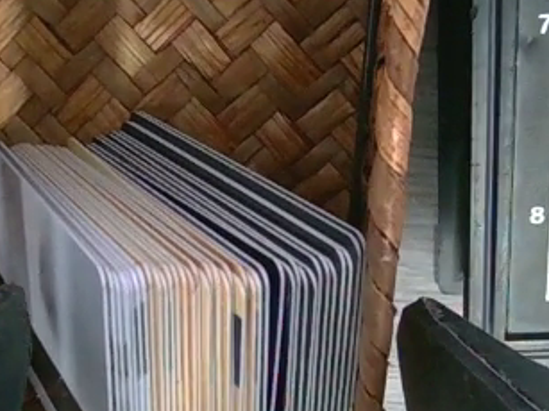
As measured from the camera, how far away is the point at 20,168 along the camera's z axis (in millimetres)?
160

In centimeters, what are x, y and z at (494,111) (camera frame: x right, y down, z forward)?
(3.9, -1.7, 14.2)

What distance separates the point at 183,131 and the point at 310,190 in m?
0.033

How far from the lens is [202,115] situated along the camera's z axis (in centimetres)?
18.2

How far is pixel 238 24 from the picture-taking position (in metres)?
0.174

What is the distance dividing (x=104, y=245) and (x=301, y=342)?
0.118 ft

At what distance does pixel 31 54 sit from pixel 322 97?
6.9cm

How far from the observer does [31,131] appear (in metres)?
0.184

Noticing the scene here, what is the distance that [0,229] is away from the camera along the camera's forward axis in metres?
0.170

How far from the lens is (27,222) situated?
0.152 m

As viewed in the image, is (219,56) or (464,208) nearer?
(464,208)

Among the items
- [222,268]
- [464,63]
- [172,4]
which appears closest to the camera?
[222,268]

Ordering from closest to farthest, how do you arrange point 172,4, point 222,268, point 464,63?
point 222,268
point 464,63
point 172,4

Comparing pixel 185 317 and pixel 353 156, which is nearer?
pixel 185 317

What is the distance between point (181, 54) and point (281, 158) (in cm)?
3.3

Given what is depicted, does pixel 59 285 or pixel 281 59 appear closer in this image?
pixel 59 285

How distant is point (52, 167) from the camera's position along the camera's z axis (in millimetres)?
162

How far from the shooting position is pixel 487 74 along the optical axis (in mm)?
140

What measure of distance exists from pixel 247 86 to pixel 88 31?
3.9cm

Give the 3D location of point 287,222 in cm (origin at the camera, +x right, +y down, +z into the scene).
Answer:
(0.2, 0.3, 13.4)

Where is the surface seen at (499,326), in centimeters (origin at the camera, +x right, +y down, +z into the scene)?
(4.4, 2.4, 15.5)

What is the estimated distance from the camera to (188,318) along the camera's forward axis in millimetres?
121

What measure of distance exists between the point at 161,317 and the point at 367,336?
33 millimetres
